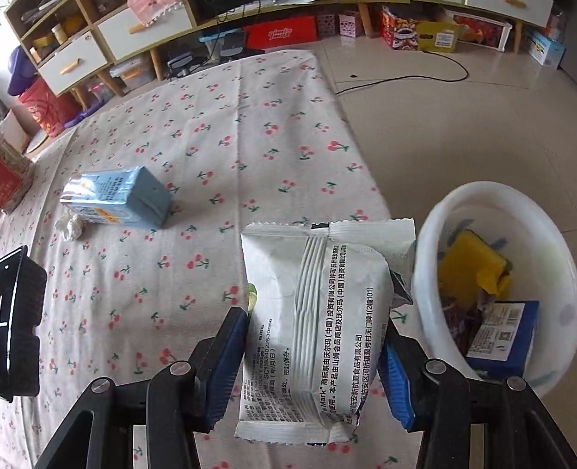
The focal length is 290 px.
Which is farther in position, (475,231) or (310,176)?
(475,231)

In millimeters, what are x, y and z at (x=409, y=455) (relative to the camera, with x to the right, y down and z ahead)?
(71, 135, 123)

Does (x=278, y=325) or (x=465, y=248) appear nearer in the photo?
(x=278, y=325)

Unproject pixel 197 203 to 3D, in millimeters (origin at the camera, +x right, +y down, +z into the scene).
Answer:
(-77, -26, 232)

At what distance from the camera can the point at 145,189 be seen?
0.659 feet

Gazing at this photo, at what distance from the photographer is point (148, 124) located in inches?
12.14

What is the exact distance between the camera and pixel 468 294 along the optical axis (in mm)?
242

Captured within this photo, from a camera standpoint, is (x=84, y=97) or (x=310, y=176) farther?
(x=84, y=97)

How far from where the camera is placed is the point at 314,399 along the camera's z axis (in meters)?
0.085

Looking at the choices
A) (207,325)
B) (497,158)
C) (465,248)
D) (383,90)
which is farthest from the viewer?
(383,90)

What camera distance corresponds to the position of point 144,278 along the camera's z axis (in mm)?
209

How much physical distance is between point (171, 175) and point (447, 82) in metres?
0.894

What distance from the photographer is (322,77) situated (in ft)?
0.985

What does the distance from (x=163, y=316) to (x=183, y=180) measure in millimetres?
123

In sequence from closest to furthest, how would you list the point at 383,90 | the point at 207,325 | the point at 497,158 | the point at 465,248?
the point at 207,325
the point at 465,248
the point at 497,158
the point at 383,90

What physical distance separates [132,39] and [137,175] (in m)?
1.037

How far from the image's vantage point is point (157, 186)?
0.214m

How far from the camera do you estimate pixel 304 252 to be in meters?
0.101

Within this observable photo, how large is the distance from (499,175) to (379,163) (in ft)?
1.015

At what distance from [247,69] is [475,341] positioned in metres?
0.396

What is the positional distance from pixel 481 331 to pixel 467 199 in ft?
0.412

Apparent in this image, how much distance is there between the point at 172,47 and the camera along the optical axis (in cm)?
88.6

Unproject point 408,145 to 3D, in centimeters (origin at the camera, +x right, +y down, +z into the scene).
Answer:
(28.7, -21.6, 62.0)
